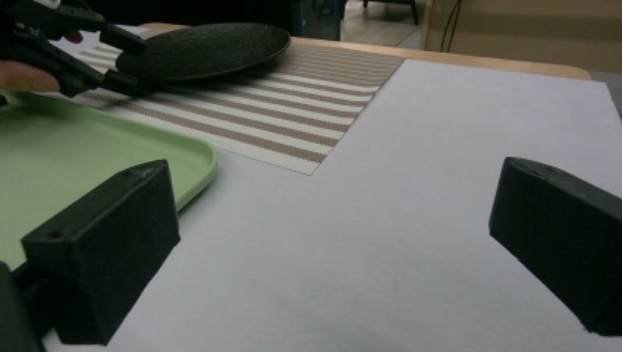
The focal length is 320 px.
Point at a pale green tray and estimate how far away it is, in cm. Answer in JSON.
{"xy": [69, 144], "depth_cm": 26.5}
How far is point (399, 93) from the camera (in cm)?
31.1
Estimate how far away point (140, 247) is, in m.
0.072
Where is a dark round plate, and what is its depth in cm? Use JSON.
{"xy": [197, 53], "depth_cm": 42.0}
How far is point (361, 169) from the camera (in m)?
0.223
